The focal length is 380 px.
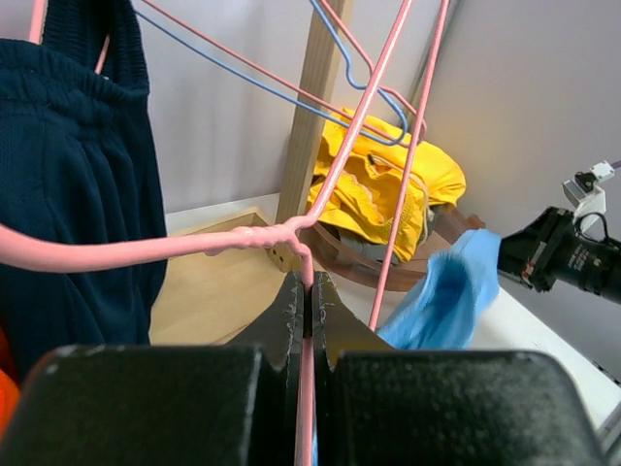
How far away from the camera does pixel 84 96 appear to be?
224 millimetres

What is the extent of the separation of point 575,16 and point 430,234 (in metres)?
0.467

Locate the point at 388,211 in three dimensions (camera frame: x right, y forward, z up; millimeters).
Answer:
(144, 731, 48)

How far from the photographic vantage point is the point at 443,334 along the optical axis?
50.7cm

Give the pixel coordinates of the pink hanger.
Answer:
(147,249)

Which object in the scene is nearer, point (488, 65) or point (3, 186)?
point (3, 186)

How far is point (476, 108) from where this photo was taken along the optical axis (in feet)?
2.754

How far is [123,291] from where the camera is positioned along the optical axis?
33.6 cm

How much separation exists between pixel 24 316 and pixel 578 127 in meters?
0.843

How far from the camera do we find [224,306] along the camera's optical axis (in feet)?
1.950

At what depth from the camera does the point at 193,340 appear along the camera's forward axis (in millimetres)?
537

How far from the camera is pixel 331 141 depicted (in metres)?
0.786

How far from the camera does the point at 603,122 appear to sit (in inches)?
25.97

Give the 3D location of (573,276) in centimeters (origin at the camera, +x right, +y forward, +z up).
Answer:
(30.8, 44.5, -4.8)

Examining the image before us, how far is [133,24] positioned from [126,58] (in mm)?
37

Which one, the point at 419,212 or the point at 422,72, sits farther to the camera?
the point at 422,72

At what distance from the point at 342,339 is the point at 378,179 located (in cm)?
69.4

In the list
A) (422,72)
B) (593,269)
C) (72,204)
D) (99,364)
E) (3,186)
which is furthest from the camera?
(422,72)
